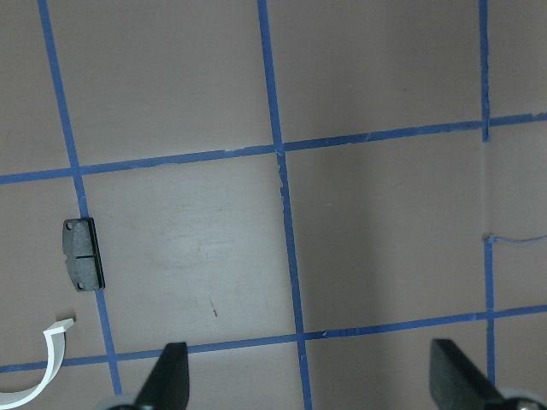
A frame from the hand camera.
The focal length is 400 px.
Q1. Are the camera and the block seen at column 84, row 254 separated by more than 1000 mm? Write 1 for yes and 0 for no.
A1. 0

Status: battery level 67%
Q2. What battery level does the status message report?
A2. 67%

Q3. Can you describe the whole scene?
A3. A flat greyish-brown surface is divided into large squares by blue lines. A small dark block-shaped object lies on one of the lines at the left, and a curved white item is in the lower left corner. Two dark gripper tips poke in at the bottom edge, and the surface between them is empty.

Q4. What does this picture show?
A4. It shows a greyish-brown surface marked with a grid of blue lines, with a small dark object and a curved white piece on the left and dark gripper tips at the bottom edge.

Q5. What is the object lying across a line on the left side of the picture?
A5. It is a small, dark grey or black block-shaped object.

